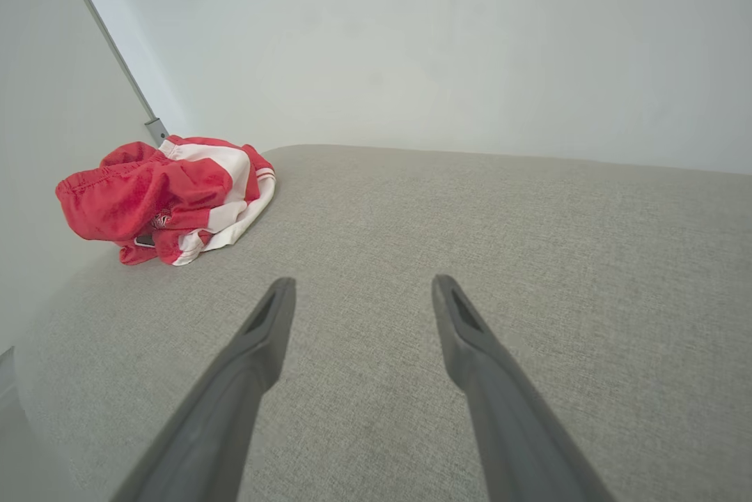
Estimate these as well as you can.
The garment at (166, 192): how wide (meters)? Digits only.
0.213

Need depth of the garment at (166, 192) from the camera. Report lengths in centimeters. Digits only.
33.0

